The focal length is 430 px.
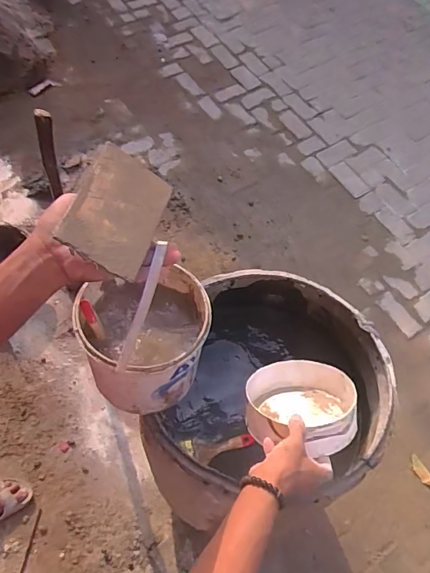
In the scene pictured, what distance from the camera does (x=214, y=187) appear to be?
1.877 metres

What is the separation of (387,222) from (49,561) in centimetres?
172.2

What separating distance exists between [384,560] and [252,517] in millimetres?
1056

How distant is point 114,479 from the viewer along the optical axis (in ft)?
4.231

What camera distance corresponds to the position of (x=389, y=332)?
160.9cm

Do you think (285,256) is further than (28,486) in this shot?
Yes

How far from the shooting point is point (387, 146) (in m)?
2.046

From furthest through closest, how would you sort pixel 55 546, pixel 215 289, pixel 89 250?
pixel 55 546
pixel 215 289
pixel 89 250

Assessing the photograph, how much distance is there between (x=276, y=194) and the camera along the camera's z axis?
6.144ft

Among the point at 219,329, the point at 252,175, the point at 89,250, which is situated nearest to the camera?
the point at 89,250

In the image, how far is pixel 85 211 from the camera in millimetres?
406

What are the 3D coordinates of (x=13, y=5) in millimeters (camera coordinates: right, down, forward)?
(-960, -1344, 2034)

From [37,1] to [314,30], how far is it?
144.4 cm

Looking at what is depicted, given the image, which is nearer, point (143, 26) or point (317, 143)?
point (317, 143)

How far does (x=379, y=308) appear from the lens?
164.6cm

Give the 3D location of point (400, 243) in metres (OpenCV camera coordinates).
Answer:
(0.785, -0.182, 1.807)

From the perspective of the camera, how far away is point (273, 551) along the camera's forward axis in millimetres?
1212

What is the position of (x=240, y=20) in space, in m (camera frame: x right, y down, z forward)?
(0.137, -1.413, 2.262)

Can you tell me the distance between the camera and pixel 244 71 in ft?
6.975

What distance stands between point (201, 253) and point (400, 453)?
0.994m

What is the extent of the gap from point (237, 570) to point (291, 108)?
81.22 inches

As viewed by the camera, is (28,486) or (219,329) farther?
(28,486)

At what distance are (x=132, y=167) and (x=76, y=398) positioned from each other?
42.60 inches
